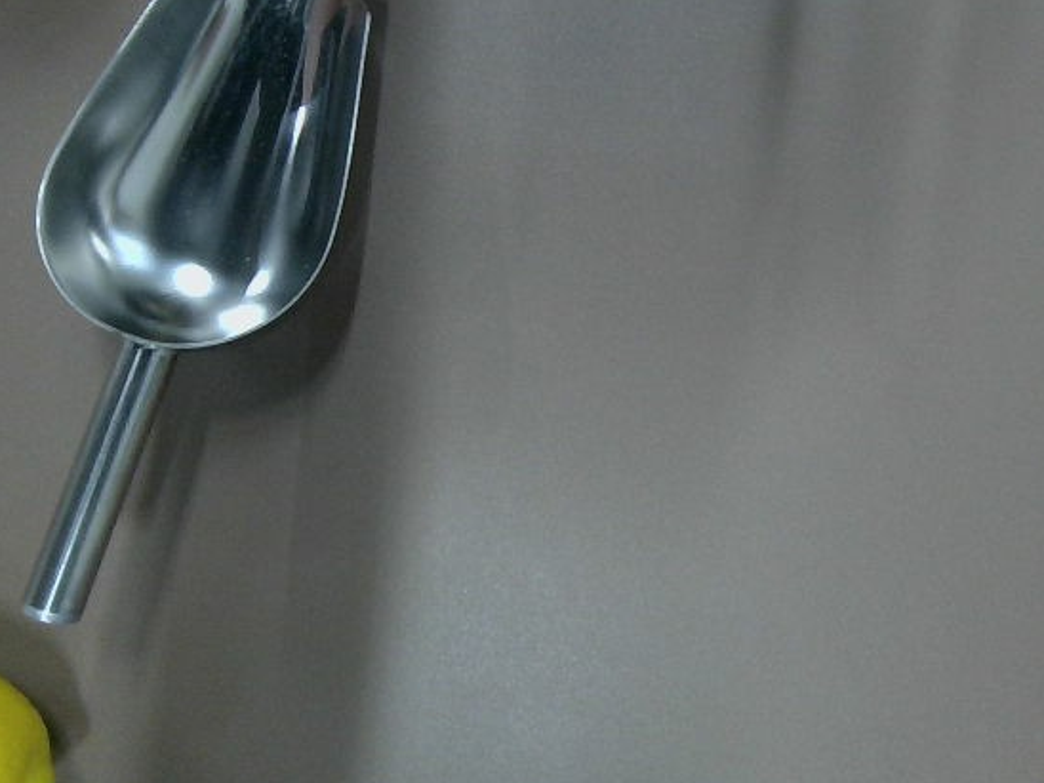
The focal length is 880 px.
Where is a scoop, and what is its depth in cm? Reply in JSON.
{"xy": [195, 185], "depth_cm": 30.2}
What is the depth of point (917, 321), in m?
0.340
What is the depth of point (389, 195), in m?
0.335
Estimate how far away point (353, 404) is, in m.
0.338
